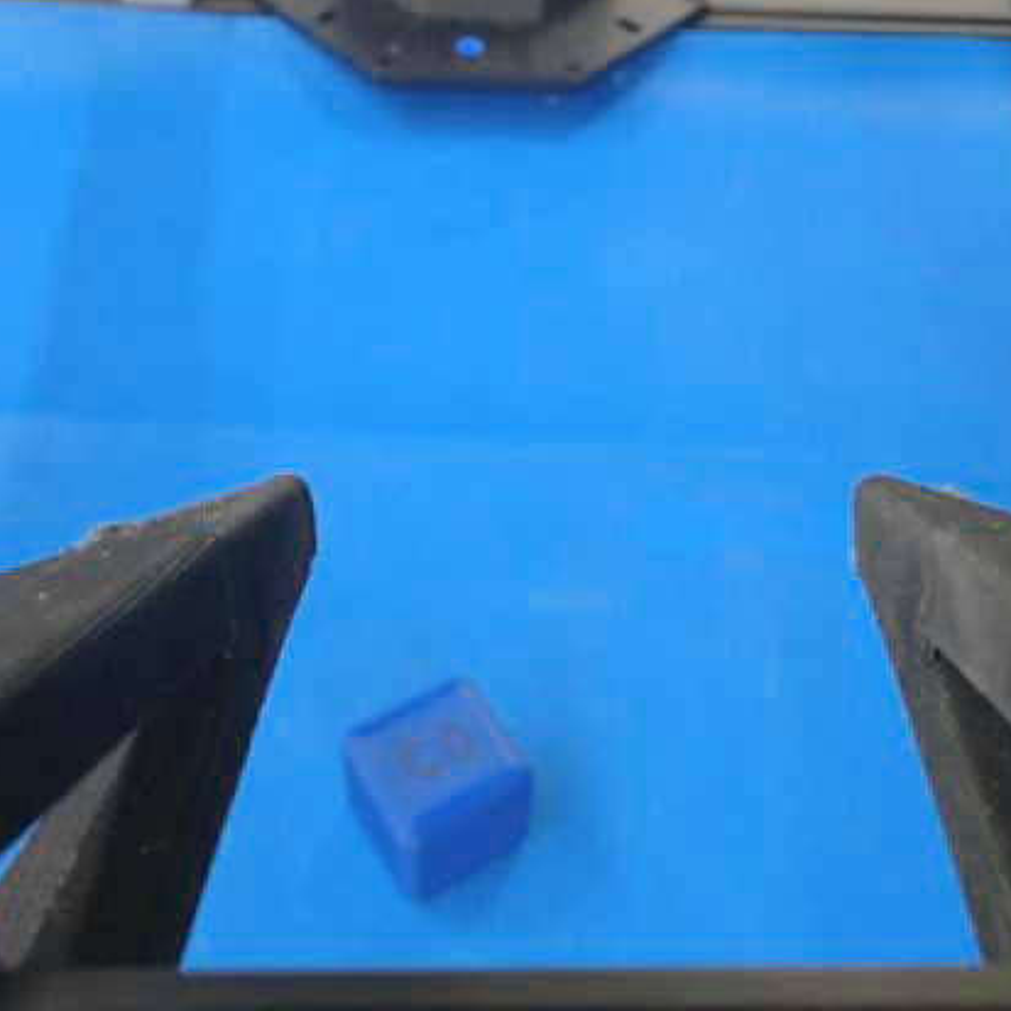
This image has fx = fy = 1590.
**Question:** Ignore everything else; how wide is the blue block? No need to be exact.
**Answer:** About 46 mm.

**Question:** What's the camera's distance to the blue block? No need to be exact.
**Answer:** About 433 mm.

